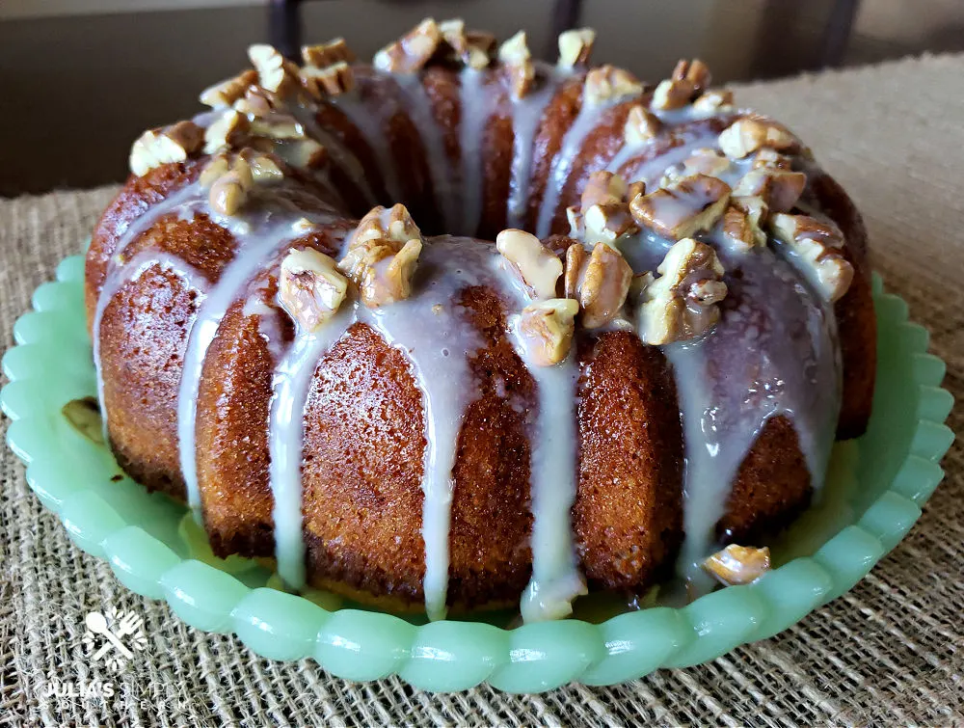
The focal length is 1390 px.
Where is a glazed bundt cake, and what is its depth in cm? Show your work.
Position in the image: (480, 321)
Opposite edges: (87, 304), (873, 338)
Size in the image = √((873 - 87)² + (338 - 304)²) = 787 px
Real size ≈ 23.4 cm
Distance = focal length · real size / size in the image = 1390 · 23.4 / 787 = 41.3 cm
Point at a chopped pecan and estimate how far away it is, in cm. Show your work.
Position in the image: (682, 294)
Opposite edges: (656, 344), (708, 245)
Size in the image = √((708 - 656)² + (344 - 245)²) = 112 px
Real size ≈ 3.2 cm
Distance = focal length · real size / size in the image = 1390 · 3.2 / 112 = 39.7 cm
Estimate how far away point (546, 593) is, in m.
0.404
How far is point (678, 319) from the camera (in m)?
0.392
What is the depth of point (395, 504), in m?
0.398
